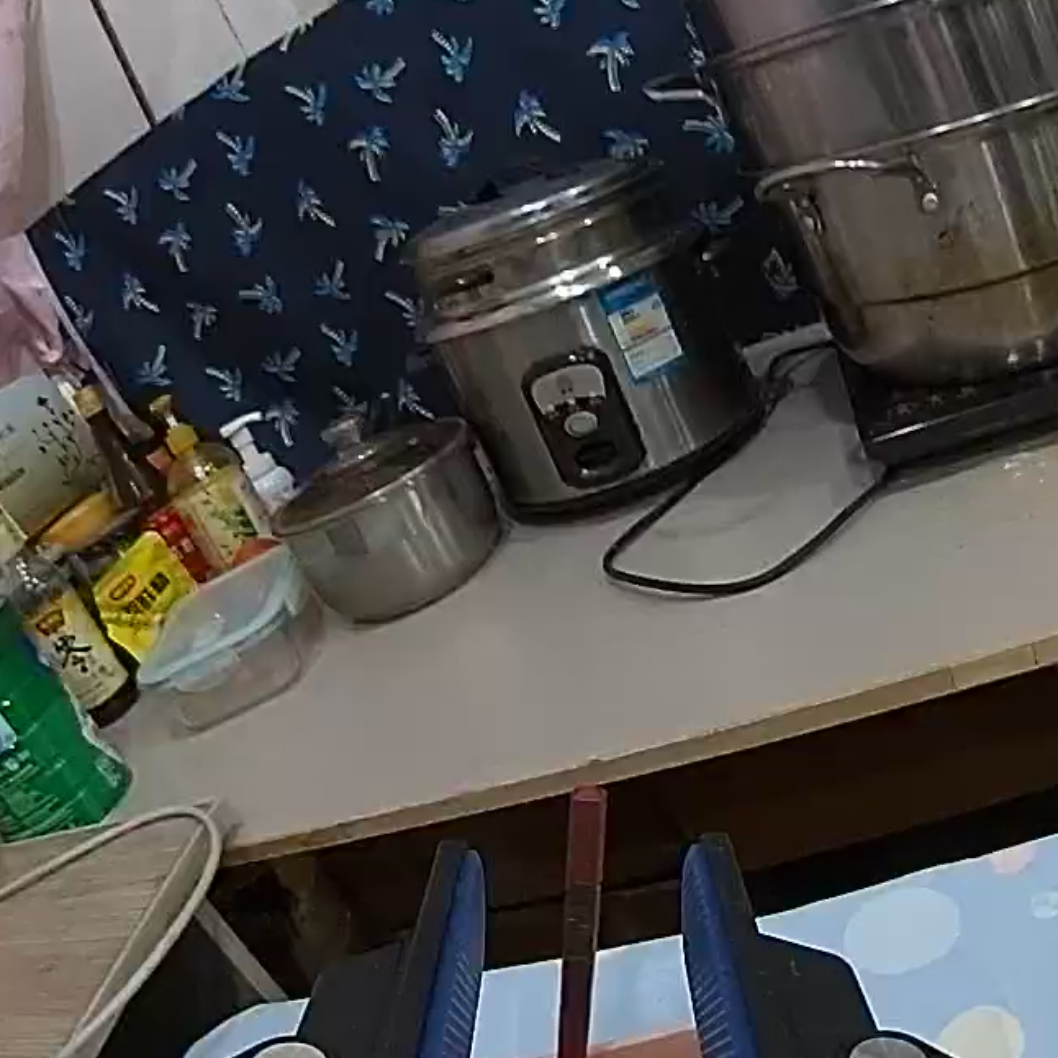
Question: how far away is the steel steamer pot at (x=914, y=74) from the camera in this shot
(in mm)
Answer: 526 mm.

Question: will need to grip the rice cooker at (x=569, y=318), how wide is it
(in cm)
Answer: 22.5 cm.

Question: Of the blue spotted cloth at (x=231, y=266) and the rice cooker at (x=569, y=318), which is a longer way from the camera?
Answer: The blue spotted cloth.

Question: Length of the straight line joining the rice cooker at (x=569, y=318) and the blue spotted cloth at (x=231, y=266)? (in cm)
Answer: 53.4 cm.

